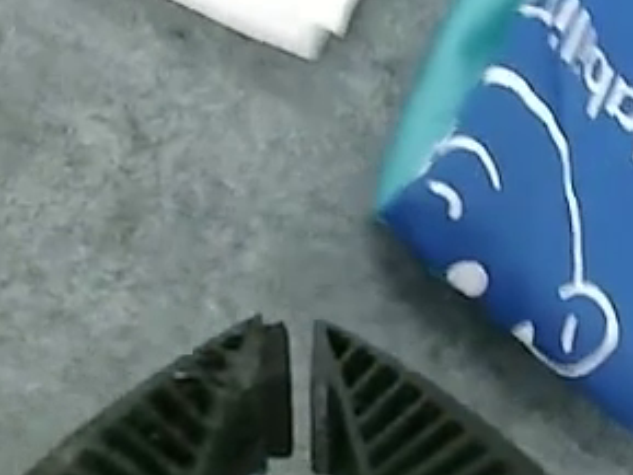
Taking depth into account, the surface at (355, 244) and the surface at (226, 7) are 73 millimetres apart.
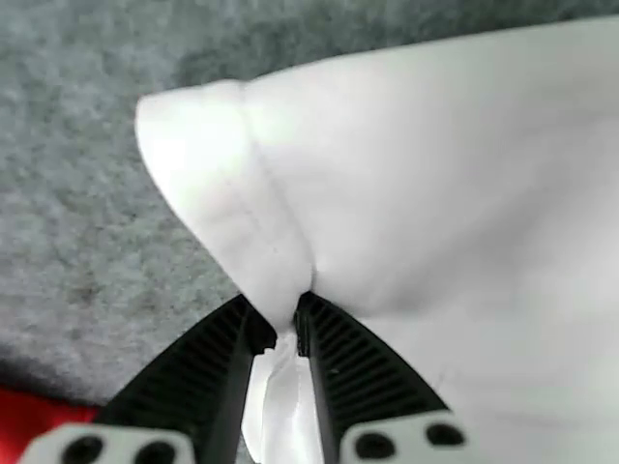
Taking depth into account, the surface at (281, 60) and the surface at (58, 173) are 49 millimetres apart.
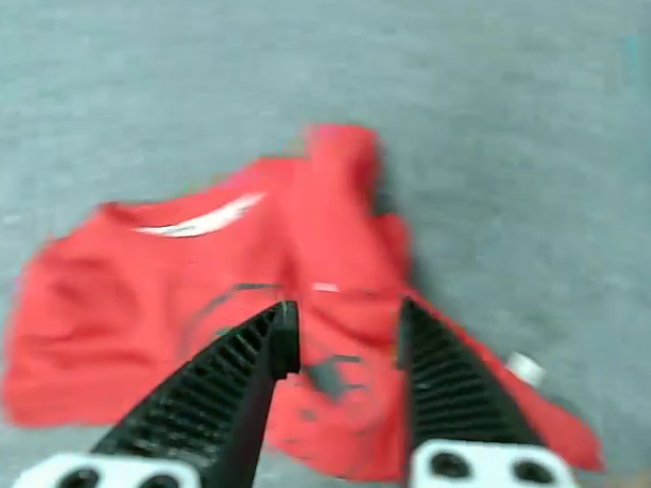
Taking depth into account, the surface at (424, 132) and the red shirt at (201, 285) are 189 millimetres apart.
